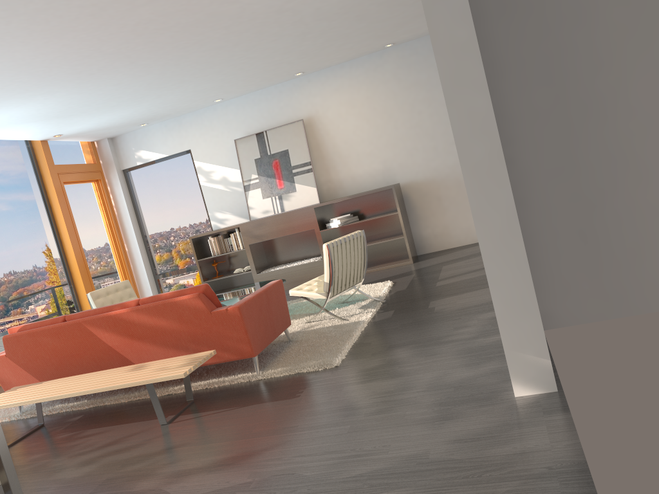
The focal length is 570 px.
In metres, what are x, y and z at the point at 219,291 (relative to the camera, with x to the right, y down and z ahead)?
(-1.35, 0.60, 7.04)

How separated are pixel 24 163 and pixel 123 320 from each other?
16.7ft

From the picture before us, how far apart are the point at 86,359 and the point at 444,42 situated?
12.9 feet

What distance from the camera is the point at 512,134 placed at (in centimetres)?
384

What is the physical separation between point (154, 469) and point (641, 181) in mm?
3509

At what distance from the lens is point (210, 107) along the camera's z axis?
9.39 meters

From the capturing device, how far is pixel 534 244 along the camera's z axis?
3.92 meters

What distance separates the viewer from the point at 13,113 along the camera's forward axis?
6.79 m

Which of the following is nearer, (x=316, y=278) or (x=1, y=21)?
(x=1, y=21)

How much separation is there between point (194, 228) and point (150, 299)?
5.33 meters

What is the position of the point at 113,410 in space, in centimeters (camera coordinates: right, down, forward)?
(-181, 141, 478)

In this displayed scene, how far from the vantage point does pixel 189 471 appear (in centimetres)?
319

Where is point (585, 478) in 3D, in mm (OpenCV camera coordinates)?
(988, 915, 2203)

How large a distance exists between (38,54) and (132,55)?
0.94m

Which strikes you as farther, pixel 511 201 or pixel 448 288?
pixel 448 288

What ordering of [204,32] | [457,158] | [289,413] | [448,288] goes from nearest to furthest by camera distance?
1. [289,413]
2. [204,32]
3. [448,288]
4. [457,158]

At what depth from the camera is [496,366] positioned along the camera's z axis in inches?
140

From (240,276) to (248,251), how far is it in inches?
33.3

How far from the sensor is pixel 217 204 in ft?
31.6

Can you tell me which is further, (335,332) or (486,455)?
(335,332)

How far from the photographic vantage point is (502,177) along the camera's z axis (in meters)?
2.91

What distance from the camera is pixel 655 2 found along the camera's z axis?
138 inches

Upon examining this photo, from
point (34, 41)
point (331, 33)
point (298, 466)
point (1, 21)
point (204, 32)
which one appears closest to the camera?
point (298, 466)
